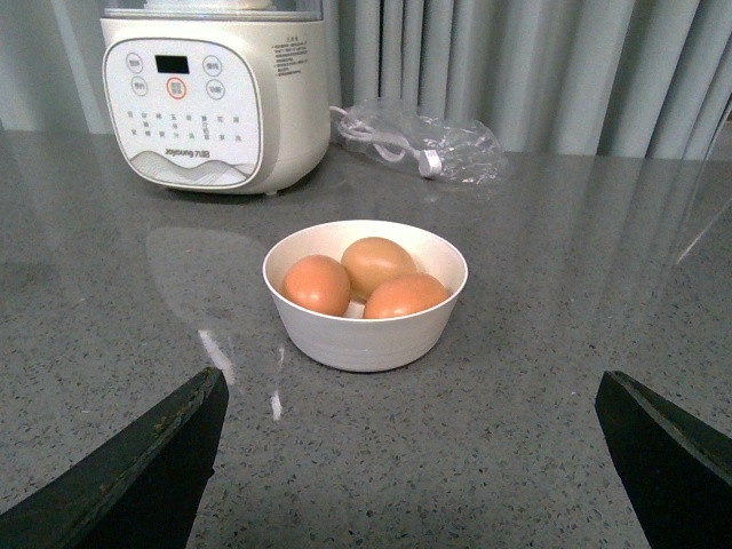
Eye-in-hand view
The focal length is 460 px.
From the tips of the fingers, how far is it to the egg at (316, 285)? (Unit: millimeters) around 170 mm
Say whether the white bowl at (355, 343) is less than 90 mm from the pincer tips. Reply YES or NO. NO
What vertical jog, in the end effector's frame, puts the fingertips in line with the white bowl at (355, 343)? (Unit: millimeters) down by 76 mm
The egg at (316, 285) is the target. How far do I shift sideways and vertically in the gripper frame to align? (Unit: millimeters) left by 38 mm, down by 66 mm
